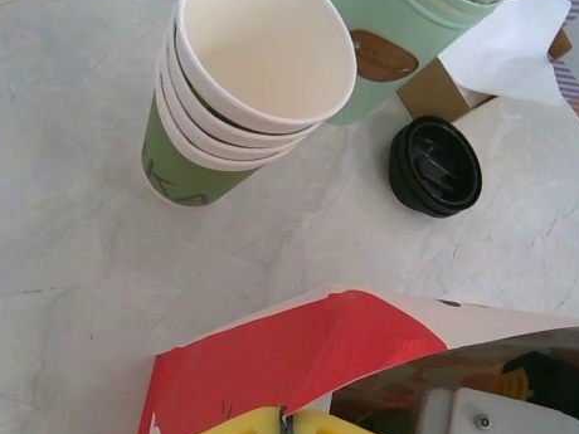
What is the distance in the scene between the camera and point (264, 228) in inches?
14.77

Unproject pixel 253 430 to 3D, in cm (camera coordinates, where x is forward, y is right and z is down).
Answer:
(7.9, -0.6, 3.5)

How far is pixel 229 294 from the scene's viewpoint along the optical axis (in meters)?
0.346

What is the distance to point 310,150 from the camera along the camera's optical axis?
0.417 m

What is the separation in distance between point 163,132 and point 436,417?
7.51 inches

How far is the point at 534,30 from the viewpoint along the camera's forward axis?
0.539m

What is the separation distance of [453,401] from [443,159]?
1.037ft

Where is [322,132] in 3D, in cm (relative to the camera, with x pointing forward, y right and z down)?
(42.9, 2.9, -7.1)

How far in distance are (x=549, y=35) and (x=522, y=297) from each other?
0.932 ft

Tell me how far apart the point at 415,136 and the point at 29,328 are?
0.332 metres

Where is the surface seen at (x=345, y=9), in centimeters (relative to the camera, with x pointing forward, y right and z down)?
(34.7, 3.8, -14.1)

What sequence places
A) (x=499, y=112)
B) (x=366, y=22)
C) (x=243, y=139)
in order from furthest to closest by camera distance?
(x=499, y=112)
(x=366, y=22)
(x=243, y=139)

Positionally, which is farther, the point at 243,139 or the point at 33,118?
the point at 33,118

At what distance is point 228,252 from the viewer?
1.166ft

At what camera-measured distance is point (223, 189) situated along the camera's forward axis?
31.0 centimetres

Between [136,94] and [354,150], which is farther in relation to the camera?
[354,150]

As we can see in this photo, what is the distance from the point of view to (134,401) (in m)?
0.296

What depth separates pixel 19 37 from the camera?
1.106ft

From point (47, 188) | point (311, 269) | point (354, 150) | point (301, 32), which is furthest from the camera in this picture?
point (354, 150)

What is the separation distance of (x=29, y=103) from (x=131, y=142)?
68 mm

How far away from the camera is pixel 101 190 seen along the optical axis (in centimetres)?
32.9

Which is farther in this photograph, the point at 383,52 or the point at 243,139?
the point at 383,52

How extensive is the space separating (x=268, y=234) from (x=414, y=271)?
0.456ft
